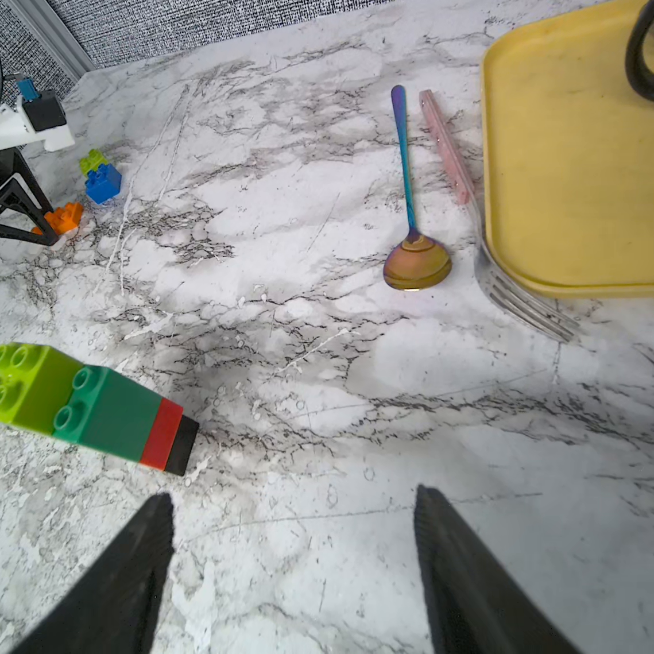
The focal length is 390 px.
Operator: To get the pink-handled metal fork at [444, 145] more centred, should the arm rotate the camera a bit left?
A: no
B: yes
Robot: A: no
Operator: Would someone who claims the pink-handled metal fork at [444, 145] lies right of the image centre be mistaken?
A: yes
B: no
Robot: B: no
